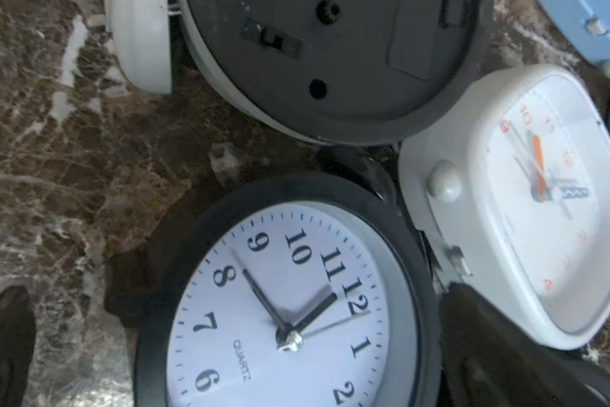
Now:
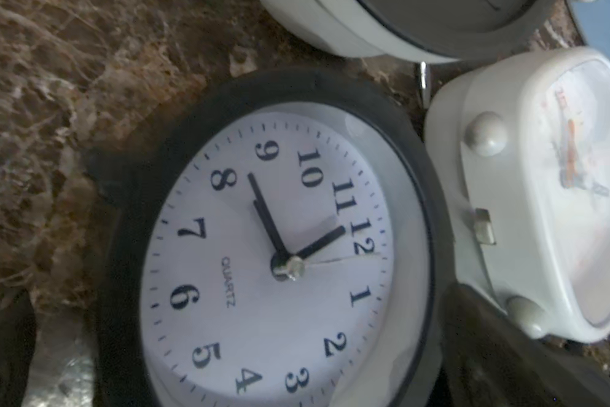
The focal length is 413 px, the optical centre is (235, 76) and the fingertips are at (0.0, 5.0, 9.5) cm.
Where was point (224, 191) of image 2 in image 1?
[226, 286]
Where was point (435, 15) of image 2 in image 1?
[364, 110]
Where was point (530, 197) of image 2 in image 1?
[490, 235]
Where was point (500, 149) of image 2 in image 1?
[457, 196]
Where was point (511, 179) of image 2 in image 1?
[472, 220]
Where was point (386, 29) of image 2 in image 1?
[319, 139]
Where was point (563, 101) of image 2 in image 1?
[527, 117]
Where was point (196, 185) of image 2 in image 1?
[202, 286]
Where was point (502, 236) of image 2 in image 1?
[475, 269]
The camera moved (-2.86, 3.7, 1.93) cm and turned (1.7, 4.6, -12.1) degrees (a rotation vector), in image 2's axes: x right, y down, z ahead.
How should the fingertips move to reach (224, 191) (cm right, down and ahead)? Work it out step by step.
Same point in image 1: (226, 286)
Lens distortion: small, but non-square pixels can throw off triangulation
Depth ~ 10.6 cm
Right of the camera ~ -0.3 cm
Down from the camera ~ 2.8 cm
Offset = (right, down, depth) - fingertips = (-0.3, 2.8, 10.6) - (0.0, 5.0, 9.5) = (-0.3, -2.2, 1.1) cm
Would closing now pinch that exact spot? no
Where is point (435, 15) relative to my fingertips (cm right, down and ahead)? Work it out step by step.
Same point in image 1: (364, 110)
Lens distortion: small
With the camera's turn undone = (364, 110) rotated by (-1.7, -4.6, 12.1) degrees = (318, 144)
Shift in y = 144 - 15 = 129 px
Pixels from centre = 144 - 76 = 68 px
Depth = (focal length * move down - pixels from centre * move ahead) / shift = (413 * 3.7 - 68 * 1.93) / 129 = (1528.1 - 131.24) / 129 = 1396.86 / 129 = 10.8 cm
Right of the camera = (x - centre x) * depth / focal length = (435 - 235) * 10.8 / 413 = 5.2 cm
Down from the camera = (y - centre y) * depth / focal length = (15 - 76) * 10.8 / 413 = -1.6 cm
Offset = (right, down, depth) - fingertips = (5.2, -1.6, 10.8) - (0.0, 5.0, 9.5) = (5.2, -6.6, 1.3) cm
Would closing now pinch that exact spot? no
